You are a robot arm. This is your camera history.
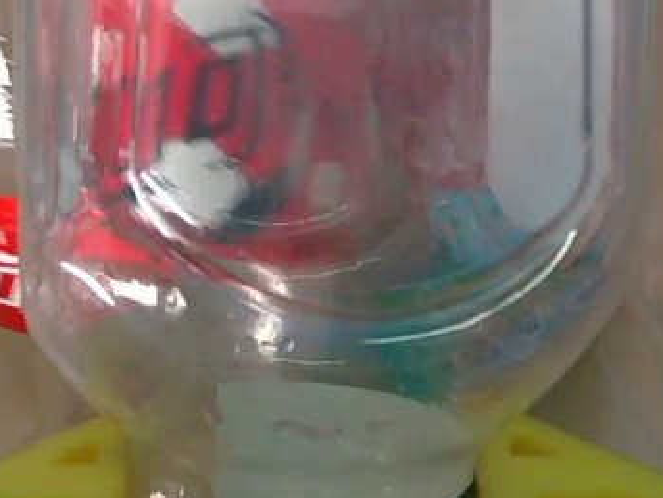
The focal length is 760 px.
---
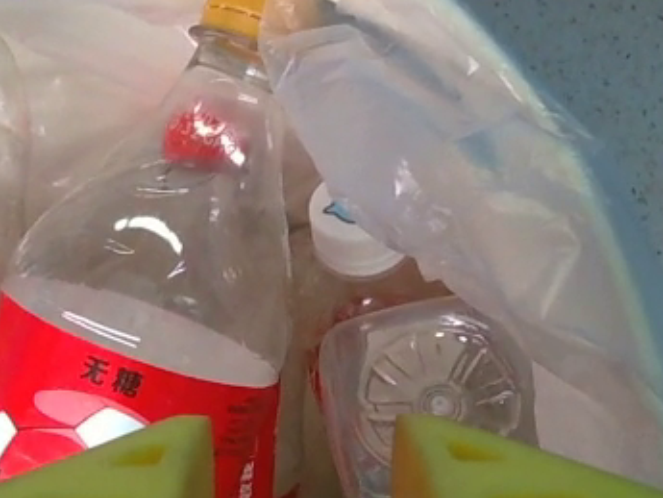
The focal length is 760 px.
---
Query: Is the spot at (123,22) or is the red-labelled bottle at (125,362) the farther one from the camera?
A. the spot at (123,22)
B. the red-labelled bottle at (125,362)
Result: A. the spot at (123,22)
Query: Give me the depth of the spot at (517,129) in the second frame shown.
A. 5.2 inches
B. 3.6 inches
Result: A. 5.2 inches
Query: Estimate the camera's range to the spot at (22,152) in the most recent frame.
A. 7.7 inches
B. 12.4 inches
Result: A. 7.7 inches
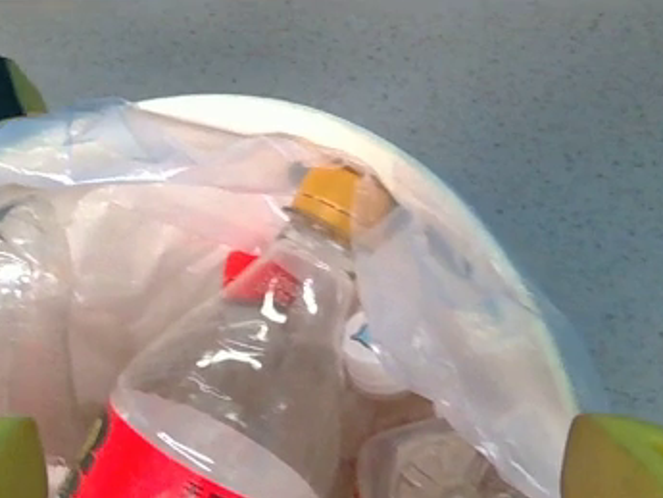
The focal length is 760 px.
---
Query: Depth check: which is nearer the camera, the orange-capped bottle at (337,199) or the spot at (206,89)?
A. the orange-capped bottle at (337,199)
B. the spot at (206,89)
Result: A. the orange-capped bottle at (337,199)
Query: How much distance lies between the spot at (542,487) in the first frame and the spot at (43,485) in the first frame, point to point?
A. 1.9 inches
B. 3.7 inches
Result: A. 1.9 inches
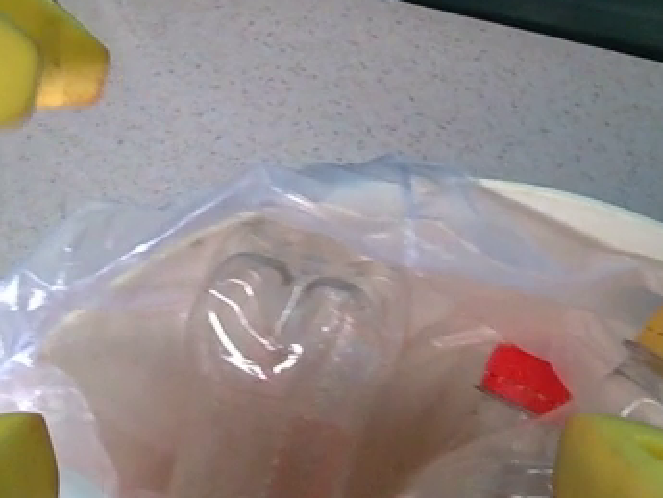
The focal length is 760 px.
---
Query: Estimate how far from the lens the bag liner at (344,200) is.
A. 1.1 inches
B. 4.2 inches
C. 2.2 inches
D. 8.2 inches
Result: D. 8.2 inches
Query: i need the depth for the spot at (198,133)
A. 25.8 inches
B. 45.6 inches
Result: A. 25.8 inches
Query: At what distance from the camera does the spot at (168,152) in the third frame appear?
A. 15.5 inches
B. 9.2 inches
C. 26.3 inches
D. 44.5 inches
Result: B. 9.2 inches
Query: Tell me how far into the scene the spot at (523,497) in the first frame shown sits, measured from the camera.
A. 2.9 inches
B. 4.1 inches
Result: A. 2.9 inches
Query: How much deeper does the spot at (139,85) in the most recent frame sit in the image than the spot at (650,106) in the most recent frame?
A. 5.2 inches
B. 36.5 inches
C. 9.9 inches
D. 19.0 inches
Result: A. 5.2 inches
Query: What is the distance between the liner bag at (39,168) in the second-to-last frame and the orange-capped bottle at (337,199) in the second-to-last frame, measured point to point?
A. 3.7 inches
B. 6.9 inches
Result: A. 3.7 inches
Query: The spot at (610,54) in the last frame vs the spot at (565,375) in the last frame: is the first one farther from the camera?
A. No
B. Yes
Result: B. Yes
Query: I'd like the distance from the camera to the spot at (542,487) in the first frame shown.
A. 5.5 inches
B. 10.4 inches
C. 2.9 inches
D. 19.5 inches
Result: C. 2.9 inches
